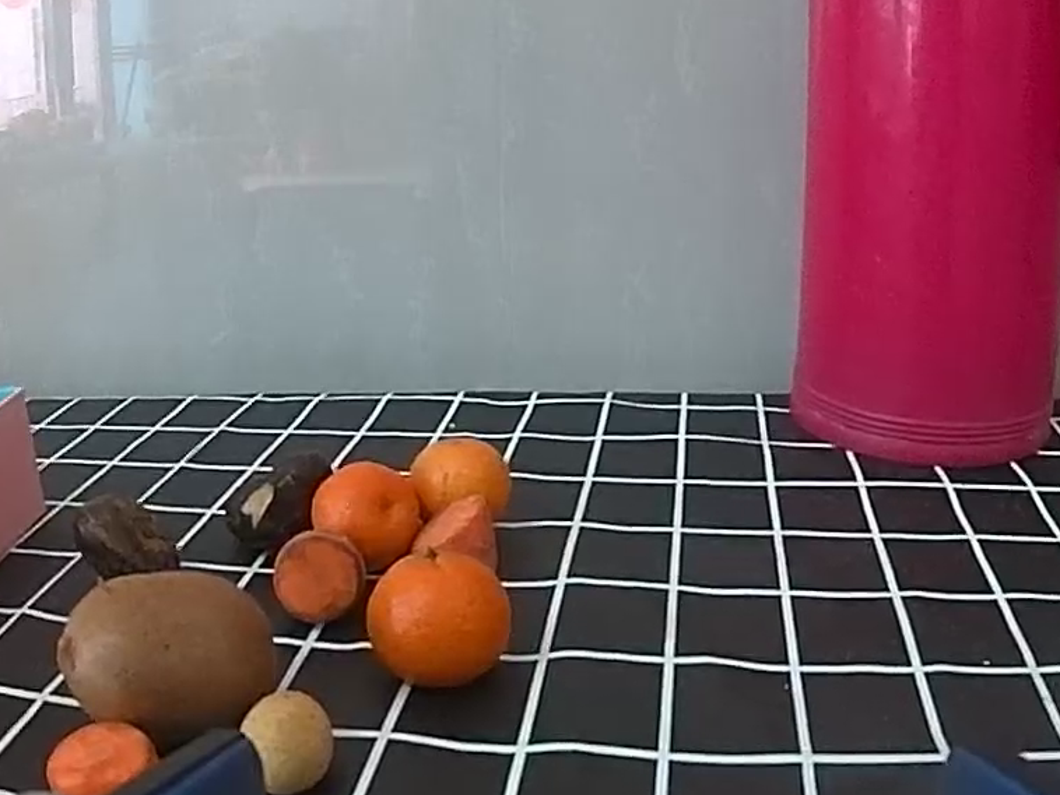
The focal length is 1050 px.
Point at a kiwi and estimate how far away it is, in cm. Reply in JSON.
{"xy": [169, 654], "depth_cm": 25.5}
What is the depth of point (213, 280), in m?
0.57
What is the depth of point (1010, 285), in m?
0.43
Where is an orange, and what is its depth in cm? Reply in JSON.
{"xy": [434, 609], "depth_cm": 29.3}
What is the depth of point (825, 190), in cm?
45.9
